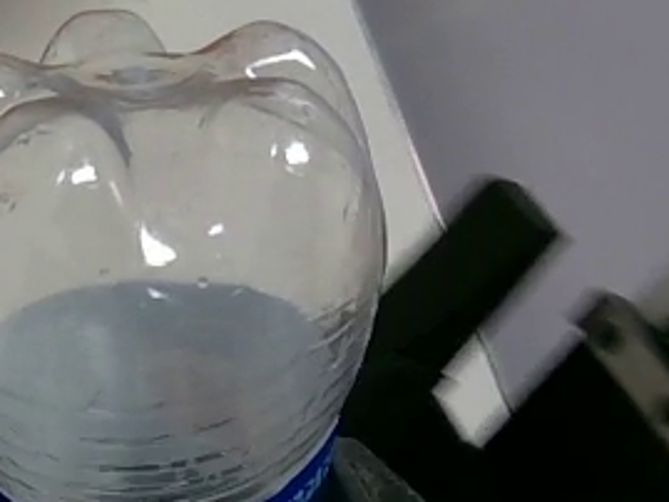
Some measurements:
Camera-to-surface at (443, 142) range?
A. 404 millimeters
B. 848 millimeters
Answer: B.
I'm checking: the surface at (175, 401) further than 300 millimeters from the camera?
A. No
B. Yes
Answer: A.
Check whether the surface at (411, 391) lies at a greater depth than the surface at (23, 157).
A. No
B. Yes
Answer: B.
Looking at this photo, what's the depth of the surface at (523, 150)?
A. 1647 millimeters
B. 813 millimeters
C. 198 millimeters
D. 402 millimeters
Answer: B.
